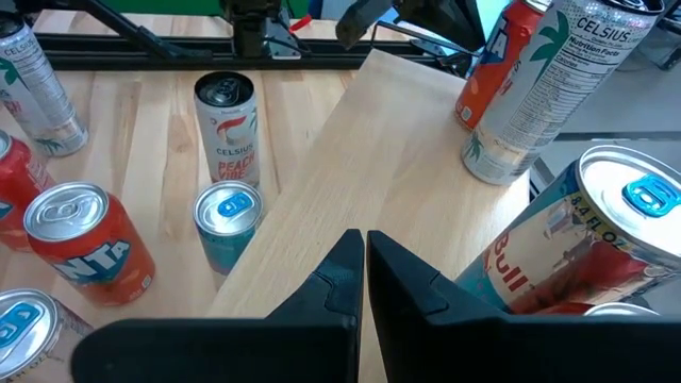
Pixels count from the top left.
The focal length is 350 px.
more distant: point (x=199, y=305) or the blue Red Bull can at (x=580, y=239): Point (x=199, y=305)
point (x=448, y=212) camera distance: 279 millimeters
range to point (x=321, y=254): 239 millimeters
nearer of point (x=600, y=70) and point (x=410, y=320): Point (x=410, y=320)
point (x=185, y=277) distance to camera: 360 millimeters
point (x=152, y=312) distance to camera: 334 millimeters
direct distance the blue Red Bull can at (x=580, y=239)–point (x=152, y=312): 356 millimeters
